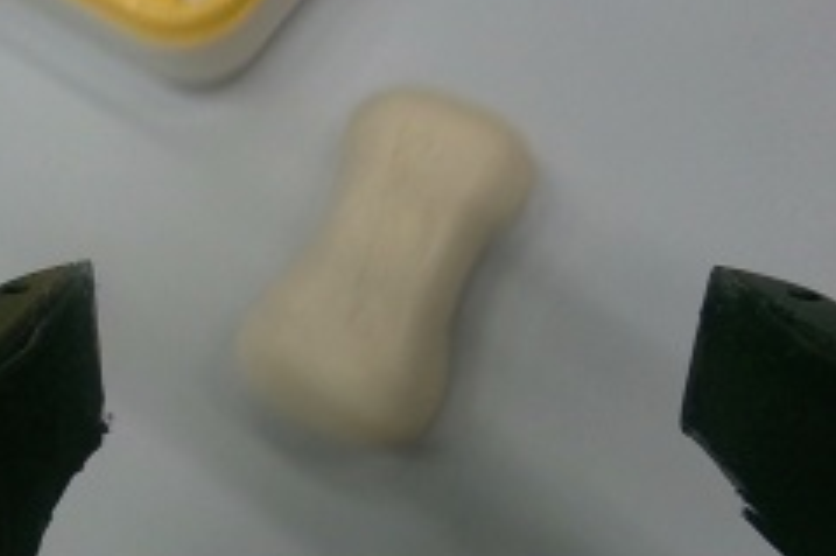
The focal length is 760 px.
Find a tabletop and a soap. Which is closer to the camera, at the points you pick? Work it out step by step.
Tabletop: pixel (711, 64), depth ~ 22.8 cm
Soap: pixel (390, 267), depth ~ 17.5 cm
Depths: 17.5 < 22.8
Closer: soap
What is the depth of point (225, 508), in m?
0.190
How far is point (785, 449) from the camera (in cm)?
7.8
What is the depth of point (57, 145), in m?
0.227
